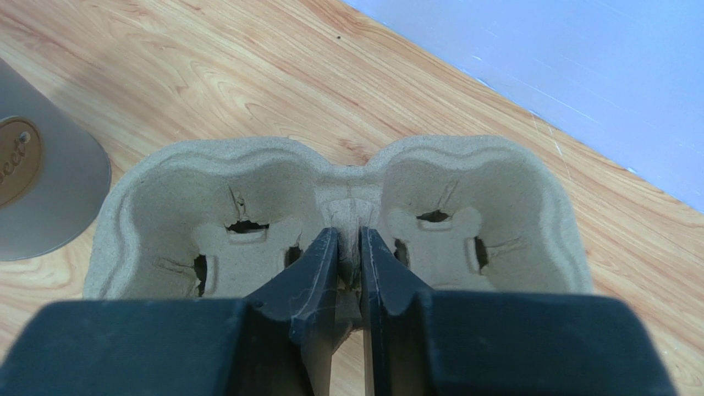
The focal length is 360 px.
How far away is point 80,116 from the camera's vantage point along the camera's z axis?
0.897ft

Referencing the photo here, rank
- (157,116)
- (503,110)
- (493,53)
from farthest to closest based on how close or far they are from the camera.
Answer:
(503,110), (493,53), (157,116)

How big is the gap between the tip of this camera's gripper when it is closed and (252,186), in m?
0.052

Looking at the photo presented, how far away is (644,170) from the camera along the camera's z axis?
1.026ft

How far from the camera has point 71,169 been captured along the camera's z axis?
0.216m

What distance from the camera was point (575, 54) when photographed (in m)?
0.266

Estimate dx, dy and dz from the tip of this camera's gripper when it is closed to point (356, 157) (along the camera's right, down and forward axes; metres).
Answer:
(0.008, -0.049, 0.142)

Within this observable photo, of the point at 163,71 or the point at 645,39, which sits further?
the point at 163,71

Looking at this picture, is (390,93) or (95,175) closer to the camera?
(95,175)

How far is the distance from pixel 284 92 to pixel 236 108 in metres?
0.043

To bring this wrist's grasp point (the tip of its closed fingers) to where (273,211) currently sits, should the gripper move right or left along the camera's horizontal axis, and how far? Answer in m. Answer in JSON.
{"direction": "left", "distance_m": 0.037}

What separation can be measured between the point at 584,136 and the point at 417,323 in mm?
356

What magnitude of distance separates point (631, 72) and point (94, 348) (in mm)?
336

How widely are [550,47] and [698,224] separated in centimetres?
21.2

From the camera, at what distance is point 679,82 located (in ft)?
0.799

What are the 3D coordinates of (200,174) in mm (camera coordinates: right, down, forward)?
(-66, -10, 158)

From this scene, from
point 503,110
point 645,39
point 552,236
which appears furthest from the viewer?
point 503,110

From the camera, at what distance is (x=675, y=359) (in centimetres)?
26.9

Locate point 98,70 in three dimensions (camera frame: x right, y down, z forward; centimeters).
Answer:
(-20.5, -10.4, 28.9)

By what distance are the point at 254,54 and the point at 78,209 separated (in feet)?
0.602

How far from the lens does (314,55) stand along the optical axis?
1.052ft

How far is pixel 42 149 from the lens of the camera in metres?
0.188

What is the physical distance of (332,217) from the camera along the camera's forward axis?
143 millimetres

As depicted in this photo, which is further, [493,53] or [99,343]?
[493,53]

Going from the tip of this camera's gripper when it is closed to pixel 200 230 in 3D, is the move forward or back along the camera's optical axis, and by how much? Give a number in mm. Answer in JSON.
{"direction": "forward", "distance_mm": 38}

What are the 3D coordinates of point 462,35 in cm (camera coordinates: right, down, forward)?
(9.9, -14.0, 30.5)

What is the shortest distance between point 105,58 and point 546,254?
35.0 cm
